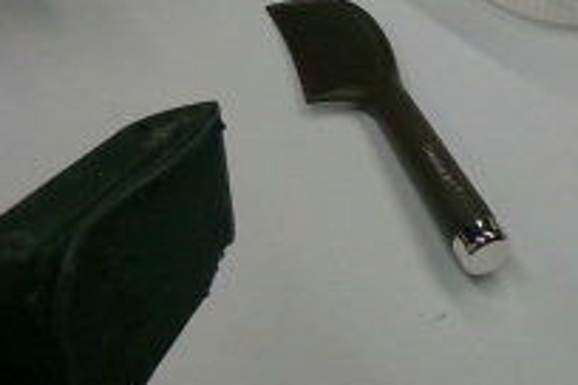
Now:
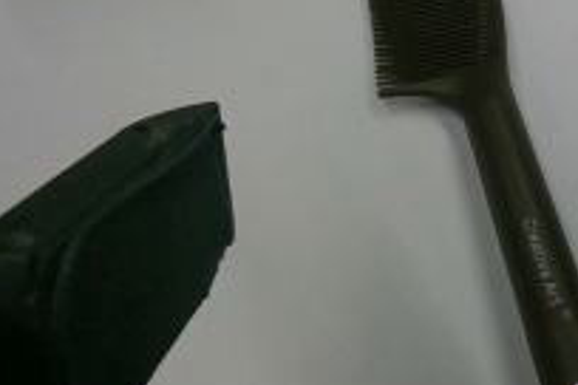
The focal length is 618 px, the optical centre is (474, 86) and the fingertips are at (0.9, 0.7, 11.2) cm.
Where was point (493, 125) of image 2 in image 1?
[394, 106]
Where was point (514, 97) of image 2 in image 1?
[407, 92]
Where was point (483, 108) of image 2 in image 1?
[385, 98]
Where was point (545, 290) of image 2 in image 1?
[443, 179]
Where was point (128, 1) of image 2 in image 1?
[89, 65]
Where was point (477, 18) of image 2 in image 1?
[373, 50]
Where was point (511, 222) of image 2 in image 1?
[414, 152]
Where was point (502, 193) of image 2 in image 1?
[405, 140]
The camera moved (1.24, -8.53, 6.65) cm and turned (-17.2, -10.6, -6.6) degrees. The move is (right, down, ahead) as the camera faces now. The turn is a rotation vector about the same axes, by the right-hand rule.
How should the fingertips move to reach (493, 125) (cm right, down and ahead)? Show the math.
Match in image 1: (394, 106)
Lens distortion: small
With the camera's turn undone = (394, 106) rotated by (17.2, 10.6, 6.6) degrees = (518, -86)
Disparity in y = -86 - 125 = -211 px
Pixels from centre = -86 - 86 = -172 px
Depth = (focal length × move down - pixels from centre × move ahead) / disparity = (618 × (-8.53) - (-172) × 6.65) / (-211) = (-5271.54 - (-1143.8)) / (-211) = -4127.74 / (-211) = 19.6 cm
Right of the camera = (x - centre x) × depth / focal length = (493 - 474) × 19.6 / 618 = 0.6 cm
Down from the camera = (y - centre y) × depth / focal length = (125 - 86) × 19.6 / 618 = 1.2 cm
Offset = (right, down, depth) - fingertips = (0.6, 1.2, 19.6) - (0.9, 0.7, 11.2) = (-0.3, 0.5, 8.4) cm
Would the fingertips close on that exact spot? no
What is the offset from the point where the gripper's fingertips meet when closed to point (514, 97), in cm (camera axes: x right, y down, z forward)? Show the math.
Match in image 1: (407, 92)
Lens distortion: small
With the camera's turn undone = (407, 92) rotated by (17.2, 10.6, 6.6) degrees = (533, -100)
Disparity in y = -100 - 97 = -197 px
Pixels from centre = -100 - 86 = -186 px
Depth = (focal length × move down - pixels from centre × move ahead) / disparity = (618 × (-8.53) - (-186) × 6.65) / (-197) = (-5271.54 - (-1236.9)) / (-197) = -4034.64 / (-197) = 20.5 cm
Right of the camera = (x - centre x) × depth / focal length = (514 - 474) × 20.5 / 618 = 1.3 cm
Down from the camera = (y - centre y) × depth / focal length = (97 - 86) × 20.5 / 618 = 0.4 cm
Offset = (right, down, depth) - fingertips = (1.3, 0.4, 20.5) - (0.9, 0.7, 11.2) = (0.4, -0.3, 9.3) cm
Would the fingertips close on that exact spot? no
